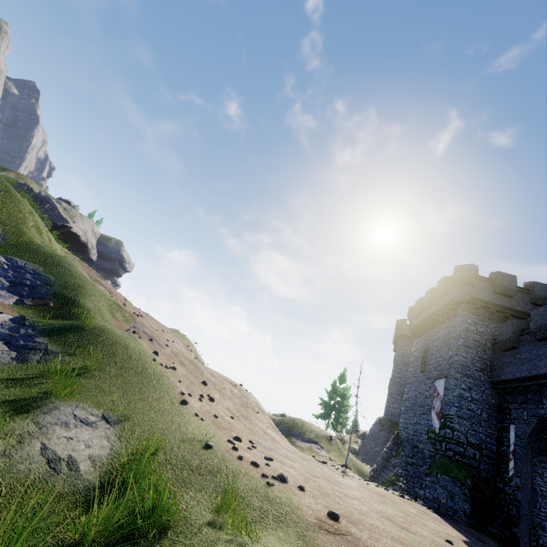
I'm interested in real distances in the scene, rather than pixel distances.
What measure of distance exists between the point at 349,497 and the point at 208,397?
691 cm

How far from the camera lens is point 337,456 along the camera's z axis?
2539 centimetres

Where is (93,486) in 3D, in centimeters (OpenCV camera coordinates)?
(-323, 383, 491)

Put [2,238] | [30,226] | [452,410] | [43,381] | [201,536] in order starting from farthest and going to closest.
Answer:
[30,226], [452,410], [2,238], [43,381], [201,536]

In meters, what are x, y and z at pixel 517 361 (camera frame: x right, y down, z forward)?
(15.33, 5.51, 17.19)

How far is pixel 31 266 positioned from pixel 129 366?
10.4m

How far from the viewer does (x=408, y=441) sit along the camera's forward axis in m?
23.2

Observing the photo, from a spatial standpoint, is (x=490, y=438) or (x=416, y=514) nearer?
(x=416, y=514)

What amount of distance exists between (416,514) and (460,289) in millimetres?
16369

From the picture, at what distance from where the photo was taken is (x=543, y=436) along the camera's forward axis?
14.9 meters

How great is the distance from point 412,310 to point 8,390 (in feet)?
110

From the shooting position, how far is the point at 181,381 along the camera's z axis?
11.9 metres

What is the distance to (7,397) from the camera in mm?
6105

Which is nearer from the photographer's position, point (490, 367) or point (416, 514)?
point (416, 514)

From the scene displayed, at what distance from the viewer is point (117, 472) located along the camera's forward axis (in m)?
5.46

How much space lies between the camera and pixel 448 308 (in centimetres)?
2325

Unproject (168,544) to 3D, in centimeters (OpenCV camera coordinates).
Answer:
(-157, 405, 410)

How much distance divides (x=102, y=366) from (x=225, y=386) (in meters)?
8.32

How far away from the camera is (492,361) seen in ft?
64.0

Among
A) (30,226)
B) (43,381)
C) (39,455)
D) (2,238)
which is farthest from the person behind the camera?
(30,226)

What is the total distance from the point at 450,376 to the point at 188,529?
21.4 m

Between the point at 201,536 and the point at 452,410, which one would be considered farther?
the point at 452,410

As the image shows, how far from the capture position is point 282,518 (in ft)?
18.1
